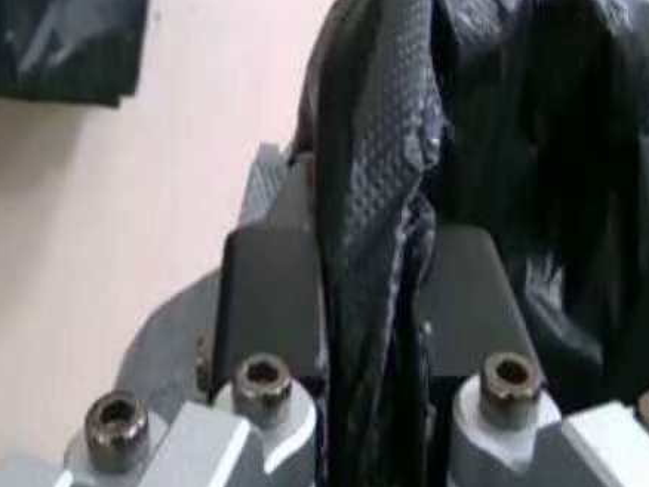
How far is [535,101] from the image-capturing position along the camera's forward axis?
15.2 cm

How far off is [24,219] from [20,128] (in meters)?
0.04

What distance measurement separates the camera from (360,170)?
0.389 feet

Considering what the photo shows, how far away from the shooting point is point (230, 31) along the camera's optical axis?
47.8 centimetres

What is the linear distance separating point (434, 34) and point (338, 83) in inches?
0.72

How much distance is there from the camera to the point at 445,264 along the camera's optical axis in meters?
0.12

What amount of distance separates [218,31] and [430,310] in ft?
1.27

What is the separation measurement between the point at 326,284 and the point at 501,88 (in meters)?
0.05

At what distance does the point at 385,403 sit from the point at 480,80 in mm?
51

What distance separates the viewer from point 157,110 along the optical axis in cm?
45.7

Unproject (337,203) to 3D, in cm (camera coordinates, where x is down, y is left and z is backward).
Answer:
(-0.5, -0.2, -12.1)

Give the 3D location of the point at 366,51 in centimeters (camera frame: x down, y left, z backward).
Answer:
(-2.5, -0.7, -12.4)

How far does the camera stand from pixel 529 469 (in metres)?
0.09

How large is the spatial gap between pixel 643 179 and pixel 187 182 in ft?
1.20

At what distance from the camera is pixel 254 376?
0.337 ft

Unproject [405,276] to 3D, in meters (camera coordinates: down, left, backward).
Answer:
(0.004, -0.012, -0.115)

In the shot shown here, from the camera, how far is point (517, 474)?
0.09 meters

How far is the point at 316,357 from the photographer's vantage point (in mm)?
107
